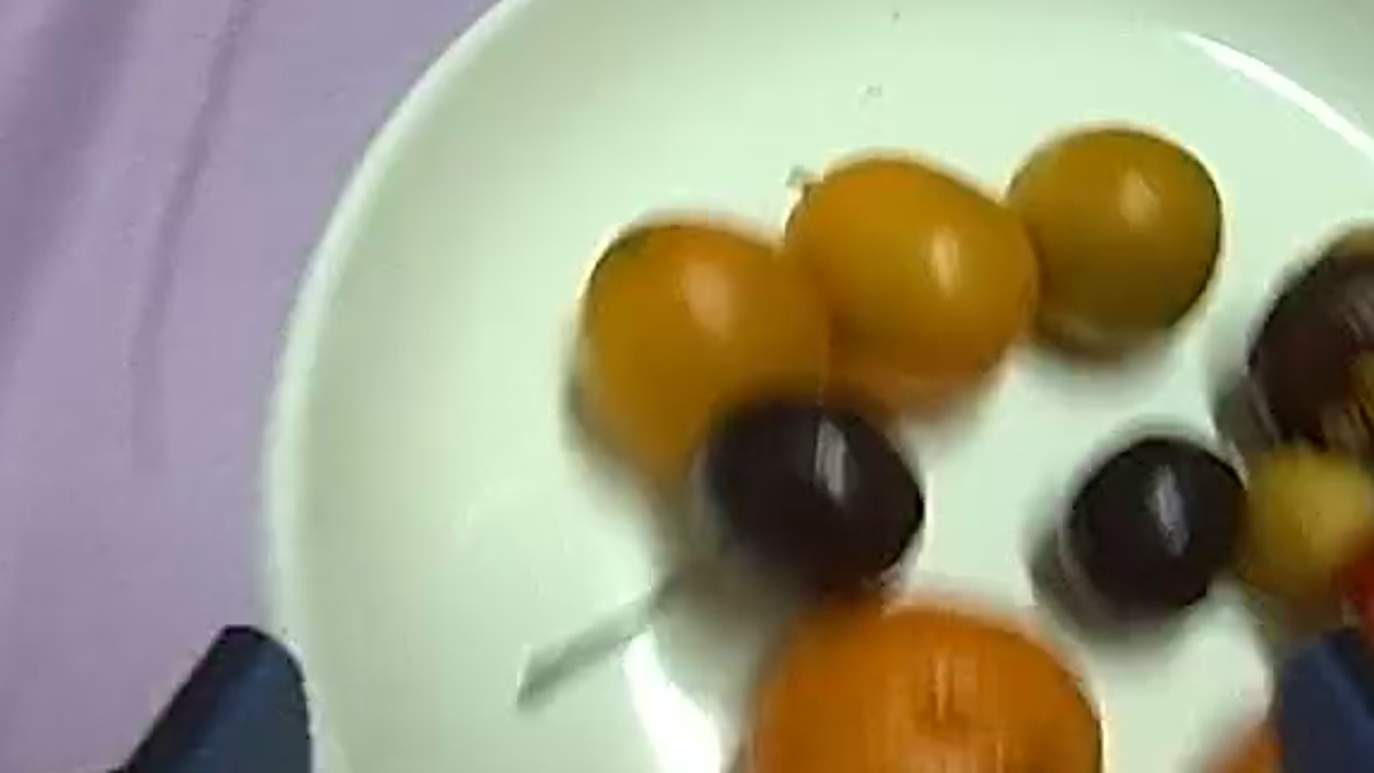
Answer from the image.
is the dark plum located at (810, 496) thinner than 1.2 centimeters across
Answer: No.
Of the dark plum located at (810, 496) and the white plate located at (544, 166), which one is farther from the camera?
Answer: white plate
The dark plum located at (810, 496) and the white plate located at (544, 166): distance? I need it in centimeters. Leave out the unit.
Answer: 8.1
